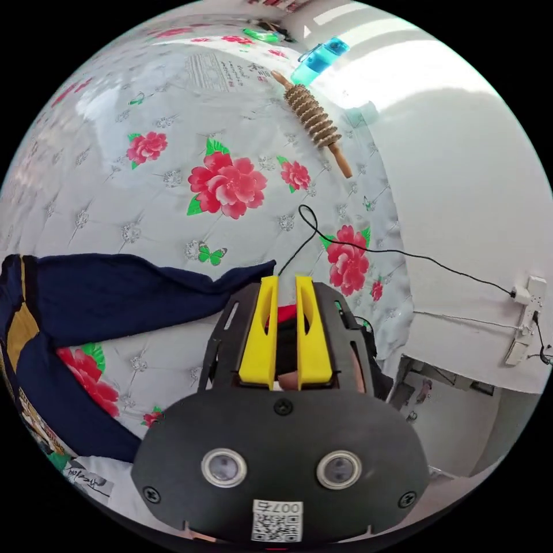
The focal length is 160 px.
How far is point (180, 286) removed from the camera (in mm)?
239

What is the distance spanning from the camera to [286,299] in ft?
1.069

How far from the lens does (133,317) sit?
0.198 meters

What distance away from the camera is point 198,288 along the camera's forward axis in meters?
0.248

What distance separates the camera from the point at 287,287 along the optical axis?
0.330 metres

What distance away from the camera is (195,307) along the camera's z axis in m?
0.247
